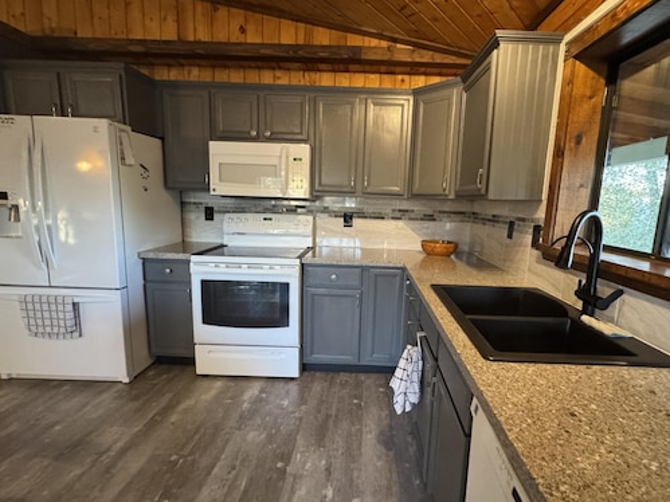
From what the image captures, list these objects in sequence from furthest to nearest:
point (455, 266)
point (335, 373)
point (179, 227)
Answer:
point (179, 227) → point (335, 373) → point (455, 266)

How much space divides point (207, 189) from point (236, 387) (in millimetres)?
1573

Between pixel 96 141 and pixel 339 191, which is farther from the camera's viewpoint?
pixel 339 191

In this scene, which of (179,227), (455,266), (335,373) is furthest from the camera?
(179,227)

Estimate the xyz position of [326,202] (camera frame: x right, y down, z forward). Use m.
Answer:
(-0.05, -0.44, 3.06)

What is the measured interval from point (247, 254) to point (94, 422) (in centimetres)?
134

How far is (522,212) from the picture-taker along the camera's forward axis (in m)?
1.94

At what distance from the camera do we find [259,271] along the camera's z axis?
8.08 ft

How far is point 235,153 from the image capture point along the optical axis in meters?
2.69

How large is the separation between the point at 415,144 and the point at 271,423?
7.32 ft

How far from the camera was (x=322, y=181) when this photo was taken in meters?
2.79

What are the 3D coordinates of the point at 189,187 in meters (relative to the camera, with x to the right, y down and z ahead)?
(-1.17, -0.52, 2.91)

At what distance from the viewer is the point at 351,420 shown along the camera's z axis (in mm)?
2074

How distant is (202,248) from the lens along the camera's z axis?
112 inches

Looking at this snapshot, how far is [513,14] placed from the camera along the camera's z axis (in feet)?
6.27

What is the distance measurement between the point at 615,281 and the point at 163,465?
2.20 metres

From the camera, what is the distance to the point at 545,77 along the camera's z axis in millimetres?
1629

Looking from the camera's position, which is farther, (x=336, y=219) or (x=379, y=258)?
(x=336, y=219)

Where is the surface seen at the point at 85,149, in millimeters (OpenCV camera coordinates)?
(-1562, -641, 2301)

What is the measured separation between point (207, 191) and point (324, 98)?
48.4 inches

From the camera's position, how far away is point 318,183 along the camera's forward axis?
2.80 meters

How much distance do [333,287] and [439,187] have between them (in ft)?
3.68
